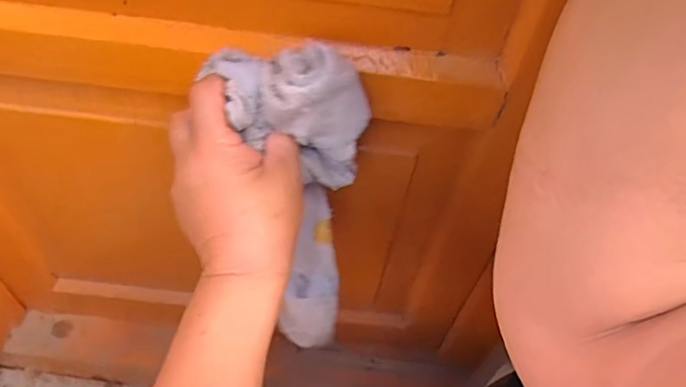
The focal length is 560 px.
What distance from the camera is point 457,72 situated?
383 millimetres

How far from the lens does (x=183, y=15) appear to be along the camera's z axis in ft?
1.204

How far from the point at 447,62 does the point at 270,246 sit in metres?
0.174

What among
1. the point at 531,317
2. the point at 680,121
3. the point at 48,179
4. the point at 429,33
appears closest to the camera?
the point at 680,121

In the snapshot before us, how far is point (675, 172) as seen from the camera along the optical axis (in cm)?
19.6

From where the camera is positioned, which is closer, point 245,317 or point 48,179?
point 245,317

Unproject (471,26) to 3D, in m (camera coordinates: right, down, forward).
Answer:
(0.082, -0.106, 0.354)

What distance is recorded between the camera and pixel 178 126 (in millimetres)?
364

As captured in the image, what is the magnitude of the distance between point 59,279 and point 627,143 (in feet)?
2.200

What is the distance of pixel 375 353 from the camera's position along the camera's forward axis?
73.6 centimetres

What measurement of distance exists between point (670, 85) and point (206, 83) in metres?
0.255

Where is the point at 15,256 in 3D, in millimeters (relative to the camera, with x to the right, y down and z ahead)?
(-374, 72, 636)

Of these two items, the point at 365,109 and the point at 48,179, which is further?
the point at 48,179

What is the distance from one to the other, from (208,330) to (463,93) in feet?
0.757

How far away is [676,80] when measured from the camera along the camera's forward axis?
0.182 metres

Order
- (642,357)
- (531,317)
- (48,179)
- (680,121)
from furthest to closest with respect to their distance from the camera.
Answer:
1. (48,179)
2. (531,317)
3. (642,357)
4. (680,121)

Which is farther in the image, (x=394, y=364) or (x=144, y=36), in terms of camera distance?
(x=394, y=364)

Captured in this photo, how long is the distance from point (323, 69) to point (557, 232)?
0.167m

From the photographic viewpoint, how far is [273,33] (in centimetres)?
37.5

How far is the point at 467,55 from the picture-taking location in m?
0.373

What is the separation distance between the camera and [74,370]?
29.21 inches

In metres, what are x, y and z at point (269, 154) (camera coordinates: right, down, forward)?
(-0.047, -0.025, 0.357)

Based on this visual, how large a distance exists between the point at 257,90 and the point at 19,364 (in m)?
0.620
